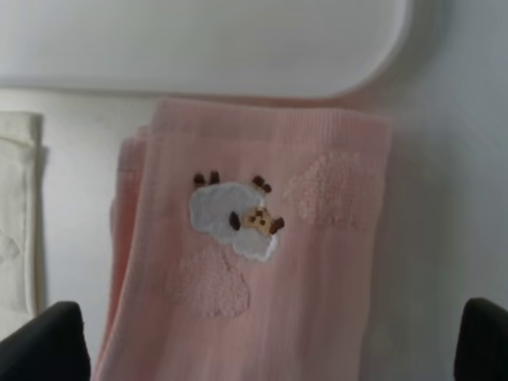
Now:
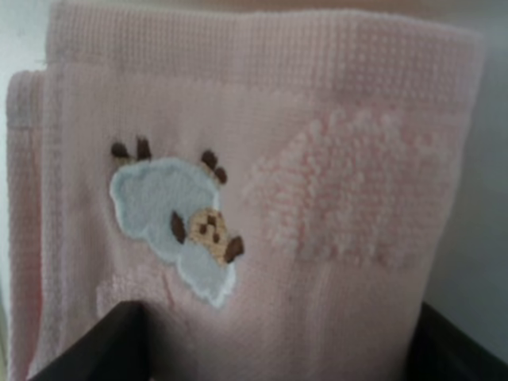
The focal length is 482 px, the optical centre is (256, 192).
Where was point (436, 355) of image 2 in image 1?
on the gripper
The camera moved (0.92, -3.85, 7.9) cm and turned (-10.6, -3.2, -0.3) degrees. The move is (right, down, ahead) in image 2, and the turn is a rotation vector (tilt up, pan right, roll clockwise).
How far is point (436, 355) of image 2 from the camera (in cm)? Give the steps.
Match in image 1: it moves with the camera, so can't triangulate
Estimated depth ≈ 8.4 cm
